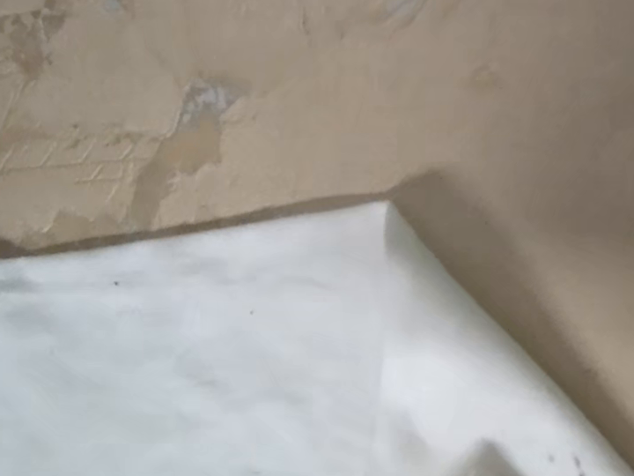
How far does the spot at pixel (x=274, y=430) lie from the point of view of this shot?
(a) 0.085 m
(b) 0.179 m
b
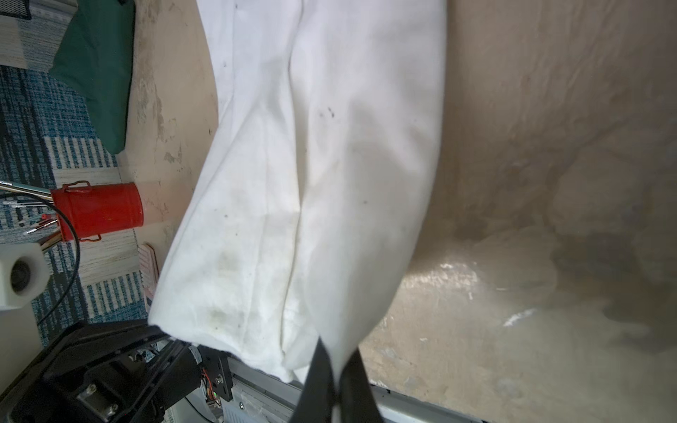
How far does the spot at pixel (x=112, y=374) lie from the point of view of this shot?
(a) 0.083 m
(b) 0.173 m
b
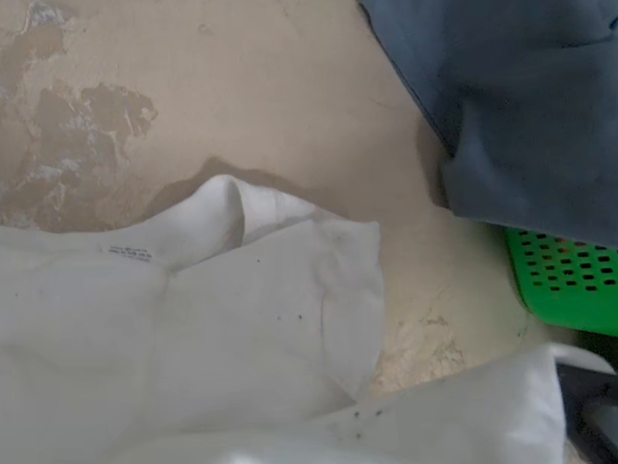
How far does the spot at pixel (x=530, y=61) lie from the point of view of this shot?
(a) 0.630 m
(b) 0.345 m
b
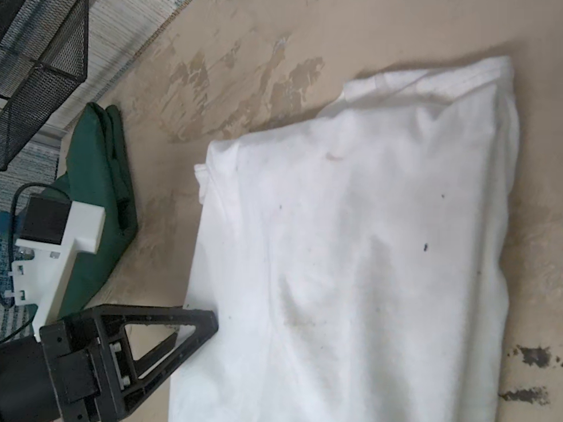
How far does the spot at pixel (x=199, y=212) lie from the point of view of this shot?
(a) 0.261 m
(b) 0.599 m
(c) 0.172 m
(d) 0.395 m
d
